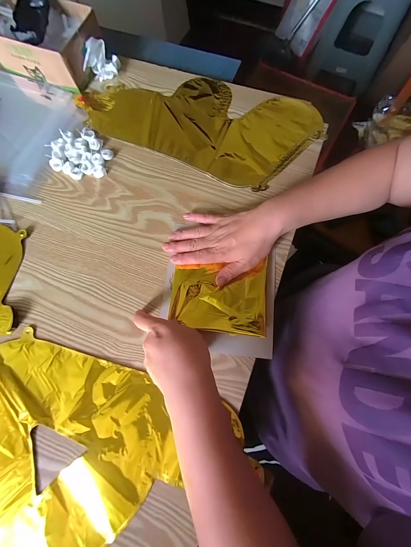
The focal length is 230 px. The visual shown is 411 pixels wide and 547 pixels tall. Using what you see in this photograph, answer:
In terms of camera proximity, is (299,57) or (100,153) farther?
(299,57)

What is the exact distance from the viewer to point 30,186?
41.5 centimetres

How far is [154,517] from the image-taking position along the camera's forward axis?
10.97 inches

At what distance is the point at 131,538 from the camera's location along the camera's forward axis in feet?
0.901

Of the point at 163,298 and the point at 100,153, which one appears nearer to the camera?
the point at 163,298

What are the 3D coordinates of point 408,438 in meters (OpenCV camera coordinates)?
(0.131, 0.107, 0.152)

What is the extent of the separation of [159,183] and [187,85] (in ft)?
0.760

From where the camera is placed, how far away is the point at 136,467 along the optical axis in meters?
0.294

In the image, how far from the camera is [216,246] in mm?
345

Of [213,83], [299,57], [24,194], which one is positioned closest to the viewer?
[24,194]

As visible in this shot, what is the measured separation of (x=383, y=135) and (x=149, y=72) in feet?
2.346

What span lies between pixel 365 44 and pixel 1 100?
197.1cm

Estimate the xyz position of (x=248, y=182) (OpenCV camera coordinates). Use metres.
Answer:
(0.075, -0.156, 0.403)

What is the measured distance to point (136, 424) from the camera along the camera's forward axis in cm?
31.0

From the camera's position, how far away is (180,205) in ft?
1.302

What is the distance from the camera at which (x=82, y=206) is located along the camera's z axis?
0.401 meters

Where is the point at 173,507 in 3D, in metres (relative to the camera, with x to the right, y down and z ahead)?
(-0.038, 0.280, 0.280)

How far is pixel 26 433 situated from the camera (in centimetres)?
30.5

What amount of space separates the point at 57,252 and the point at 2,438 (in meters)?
0.262

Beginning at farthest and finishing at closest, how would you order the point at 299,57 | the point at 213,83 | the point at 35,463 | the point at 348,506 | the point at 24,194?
the point at 299,57 > the point at 213,83 > the point at 24,194 > the point at 35,463 > the point at 348,506

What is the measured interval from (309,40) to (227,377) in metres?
2.137

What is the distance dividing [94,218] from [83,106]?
0.239 m

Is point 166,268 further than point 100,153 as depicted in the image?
No
